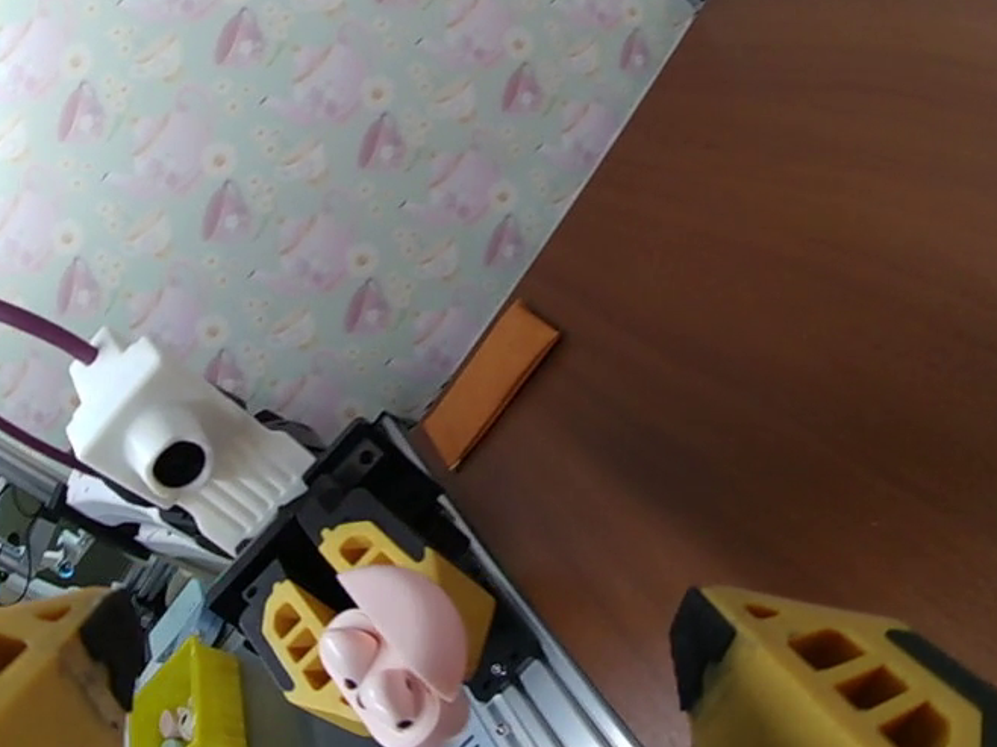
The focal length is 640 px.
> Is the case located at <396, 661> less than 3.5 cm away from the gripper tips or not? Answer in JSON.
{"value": false}
